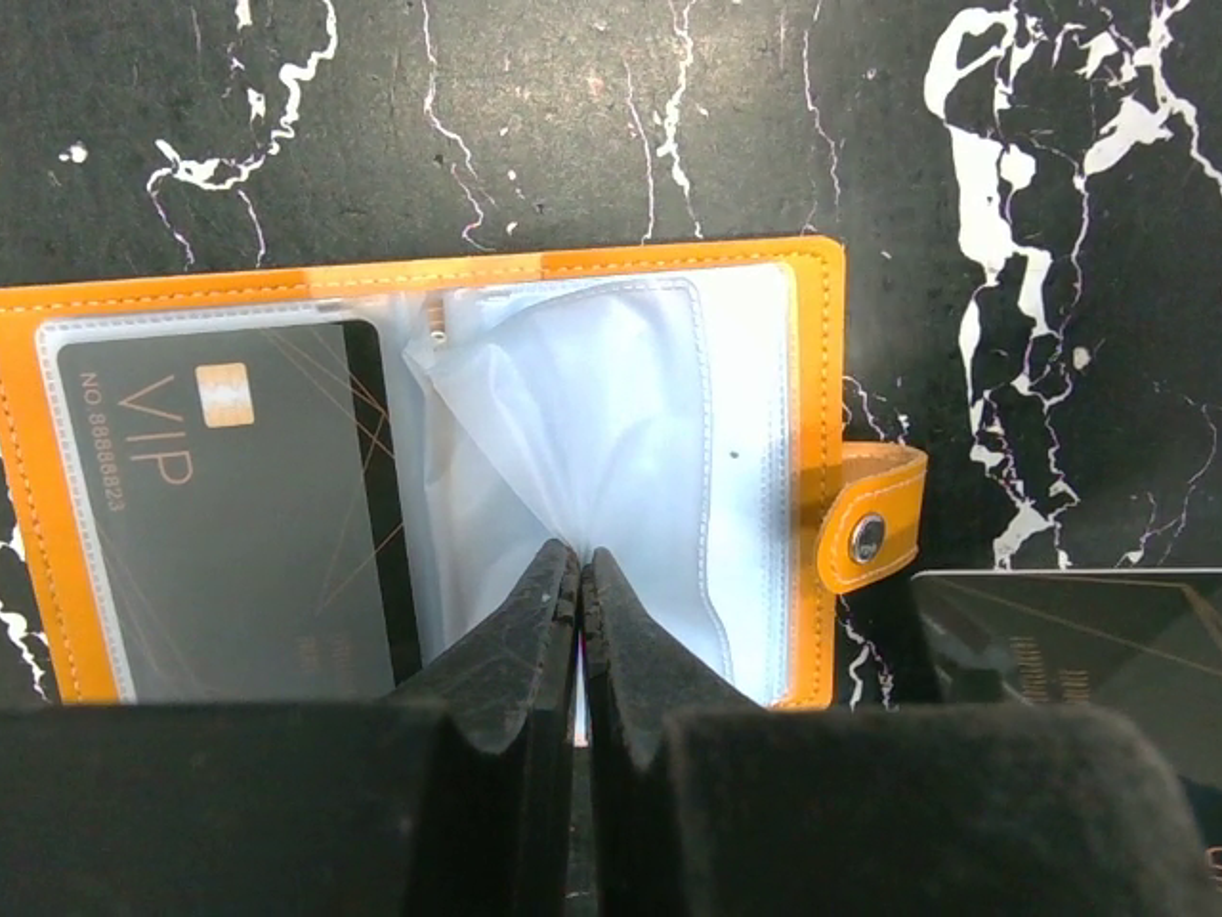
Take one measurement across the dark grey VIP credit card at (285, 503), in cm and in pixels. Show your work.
True size: about 5.9 cm
Edge pixels: (93, 529), (395, 489)
Apparent size = sqrt((395 - 93)^2 + (529 - 489)^2) = 305 px
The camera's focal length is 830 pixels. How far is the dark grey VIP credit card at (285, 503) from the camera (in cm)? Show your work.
Depth = focal length * true size / apparent size = 830 * 5.9 / 305 = 16.1 cm
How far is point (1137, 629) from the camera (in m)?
0.13
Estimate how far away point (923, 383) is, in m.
0.17
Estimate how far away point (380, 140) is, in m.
0.15
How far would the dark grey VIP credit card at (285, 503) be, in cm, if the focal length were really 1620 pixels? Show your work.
Depth = focal length * true size / apparent size = 1620 * 5.9 / 305 = 31.3 cm
